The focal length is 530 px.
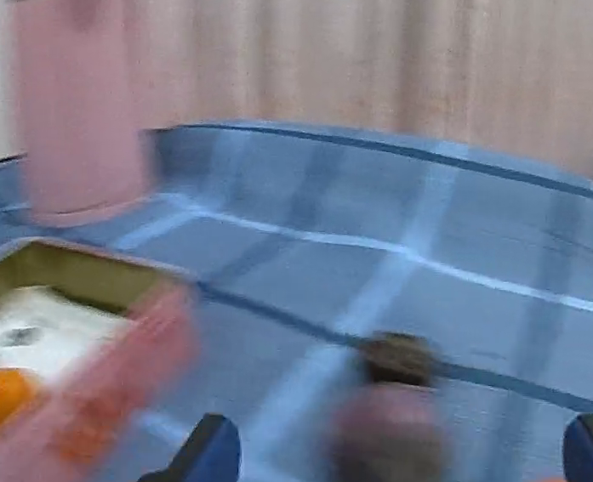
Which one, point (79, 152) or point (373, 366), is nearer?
point (373, 366)

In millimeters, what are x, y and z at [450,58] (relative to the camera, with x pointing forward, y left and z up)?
(1374, -417, 529)

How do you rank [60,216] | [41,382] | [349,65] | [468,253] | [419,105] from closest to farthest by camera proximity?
[41,382]
[468,253]
[60,216]
[349,65]
[419,105]

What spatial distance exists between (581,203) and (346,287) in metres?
0.196

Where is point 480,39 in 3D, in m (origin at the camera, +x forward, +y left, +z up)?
(1.432, -0.531, 0.626)

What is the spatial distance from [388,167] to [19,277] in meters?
0.305

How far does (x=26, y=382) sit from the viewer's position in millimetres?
223

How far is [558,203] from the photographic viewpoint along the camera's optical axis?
0.365 meters

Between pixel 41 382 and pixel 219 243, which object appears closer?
pixel 41 382

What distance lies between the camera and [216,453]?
0.326ft

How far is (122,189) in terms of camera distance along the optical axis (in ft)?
1.566

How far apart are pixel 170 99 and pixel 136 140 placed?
0.675 metres

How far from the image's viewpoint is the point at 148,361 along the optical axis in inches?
9.71

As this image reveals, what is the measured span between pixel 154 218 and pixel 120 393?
248mm

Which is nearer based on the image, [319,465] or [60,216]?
[319,465]

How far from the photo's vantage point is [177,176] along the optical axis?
1.745ft

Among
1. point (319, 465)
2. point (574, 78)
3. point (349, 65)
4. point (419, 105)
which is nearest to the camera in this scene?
point (319, 465)

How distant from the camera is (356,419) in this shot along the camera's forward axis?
0.183m

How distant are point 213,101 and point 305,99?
10.59 inches

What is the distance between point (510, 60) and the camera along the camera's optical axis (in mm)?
1559

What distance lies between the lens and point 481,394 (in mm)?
243

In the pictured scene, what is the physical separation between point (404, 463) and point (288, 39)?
1.190 m

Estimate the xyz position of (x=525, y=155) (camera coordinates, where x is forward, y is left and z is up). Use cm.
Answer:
(177.6, -83.1, 33.2)
